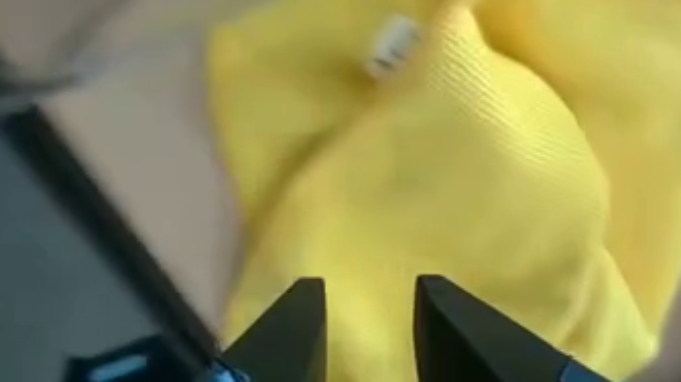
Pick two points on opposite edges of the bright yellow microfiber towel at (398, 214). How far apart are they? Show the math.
Real size ≈ 19.1 cm
Edges: (225, 162), (671, 296)
Size in the image = sqrt((671 - 225)^2 + (296 - 162)^2) = 466 px
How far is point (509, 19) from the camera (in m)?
0.21
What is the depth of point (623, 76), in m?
0.22
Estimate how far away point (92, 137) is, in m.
0.24
